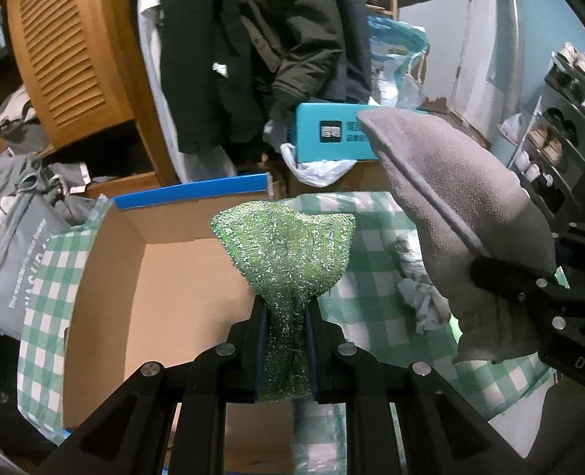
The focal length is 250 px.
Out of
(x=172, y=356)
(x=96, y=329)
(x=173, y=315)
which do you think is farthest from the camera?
(x=173, y=315)

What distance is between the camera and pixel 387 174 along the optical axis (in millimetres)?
151

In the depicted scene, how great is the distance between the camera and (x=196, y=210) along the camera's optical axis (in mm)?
306

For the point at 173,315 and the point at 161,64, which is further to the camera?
the point at 161,64

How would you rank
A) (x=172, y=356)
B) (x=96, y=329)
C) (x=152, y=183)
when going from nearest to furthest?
(x=96, y=329)
(x=172, y=356)
(x=152, y=183)

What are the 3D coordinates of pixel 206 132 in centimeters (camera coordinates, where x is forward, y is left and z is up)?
(50.6, 19.7, 24.4)

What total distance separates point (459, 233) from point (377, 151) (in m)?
0.077

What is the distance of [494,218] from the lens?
0.317ft

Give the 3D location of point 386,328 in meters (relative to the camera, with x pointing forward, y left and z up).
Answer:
(0.275, -0.117, -0.112)

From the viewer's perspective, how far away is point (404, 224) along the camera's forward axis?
37.3 cm

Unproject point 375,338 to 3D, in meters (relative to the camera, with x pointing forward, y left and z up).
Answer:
(0.265, -0.100, -0.121)

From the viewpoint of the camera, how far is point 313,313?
0.337 feet

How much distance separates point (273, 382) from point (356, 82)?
588 millimetres

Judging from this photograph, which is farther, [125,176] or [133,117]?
[125,176]

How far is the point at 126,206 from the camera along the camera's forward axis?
281 mm

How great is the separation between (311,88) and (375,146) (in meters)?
0.384

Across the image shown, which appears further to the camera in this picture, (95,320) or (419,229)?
(95,320)

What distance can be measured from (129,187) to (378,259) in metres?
0.815

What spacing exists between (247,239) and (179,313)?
240 millimetres

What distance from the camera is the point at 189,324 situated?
0.282m

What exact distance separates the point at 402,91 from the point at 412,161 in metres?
0.530

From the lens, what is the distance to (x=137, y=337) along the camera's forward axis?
0.265 meters

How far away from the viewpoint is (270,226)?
121mm
